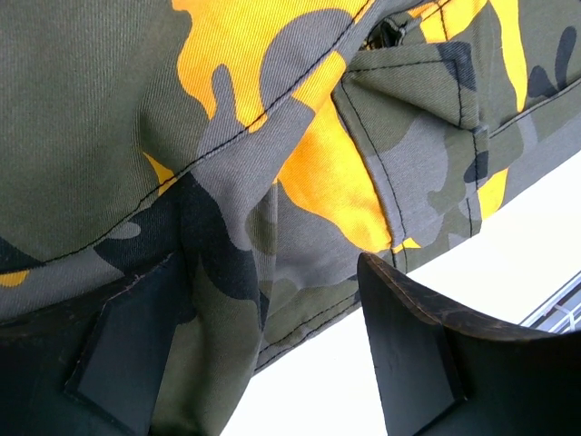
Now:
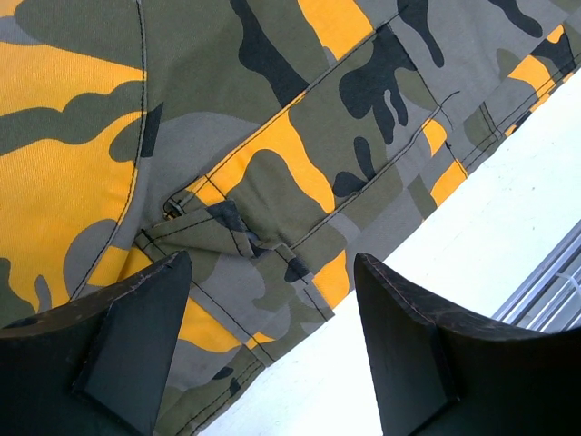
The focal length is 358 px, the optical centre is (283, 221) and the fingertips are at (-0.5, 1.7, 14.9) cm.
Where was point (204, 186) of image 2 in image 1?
[433, 16]
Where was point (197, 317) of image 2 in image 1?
[361, 199]
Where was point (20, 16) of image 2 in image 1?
out of view
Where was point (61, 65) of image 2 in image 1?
out of view
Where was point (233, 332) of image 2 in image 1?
[394, 229]
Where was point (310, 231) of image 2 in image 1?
[501, 126]
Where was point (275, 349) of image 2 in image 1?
[415, 258]
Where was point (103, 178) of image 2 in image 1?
out of view
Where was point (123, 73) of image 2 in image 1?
out of view
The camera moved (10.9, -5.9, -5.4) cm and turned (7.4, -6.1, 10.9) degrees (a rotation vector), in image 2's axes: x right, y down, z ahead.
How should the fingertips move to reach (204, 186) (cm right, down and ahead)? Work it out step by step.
In image 1: (433, 16)
Lens distortion: small
Corrected for the turn = (433, 16) rotated by (-7.4, 6.1, -10.9) degrees = (431, 39)
Disparity in x = 431 − 204 = 227 px
Pixels from centre = 431 − 283 = 148 px
Depth = (focal length × move right − pixels from centre × move ahead) / disparity = (358 × 10.9 − 148 × (-5.4)) / 227 = (3902.2 − (-799.2)) / 227 = 4701.4 / 227 = 20.7 cm
Right of the camera = (x − centre x) × depth / focal length = (204 − 283) × 20.7 / 358 = -4.6 cm
Down from the camera = (y − centre y) × depth / focal length = (186 − 221) × 20.7 / 358 = -2.0 cm
Offset = (right, down, depth) − fingertips = (-4.6, -2.0, 20.7) − (-0.5, 1.7, 14.9) = (-4.1, -3.7, 5.8) cm
Between the fingers? no
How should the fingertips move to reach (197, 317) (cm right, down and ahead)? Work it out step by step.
In image 1: (361, 199)
Lens distortion: small
Corrected for the turn = (361, 199) rotated by (-7.4, 6.1, -10.9) degrees = (400, 227)
Disparity in x = 400 − 197 = 203 px
Pixels from centre = 400 − 283 = 117 px
Depth = (focal length × move right − pixels from centre × move ahead) / disparity = (358 × 10.9 − 117 × (-5.4)) / 203 = (3902.2 − (-631.8)) / 203 = 4534 / 203 = 22.3 cm
Right of the camera = (x − centre x) × depth / focal length = (197 − 283) × 22.3 / 358 = -5.4 cm
Down from the camera = (y − centre y) × depth / focal length = (317 − 221) × 22.3 / 358 = 6.0 cm
Offset = (right, down, depth) − fingertips = (-5.4, 6.0, 22.3) − (-0.5, 1.7, 14.9) = (-4.9, 4.3, 7.4) cm
Between the fingers? no
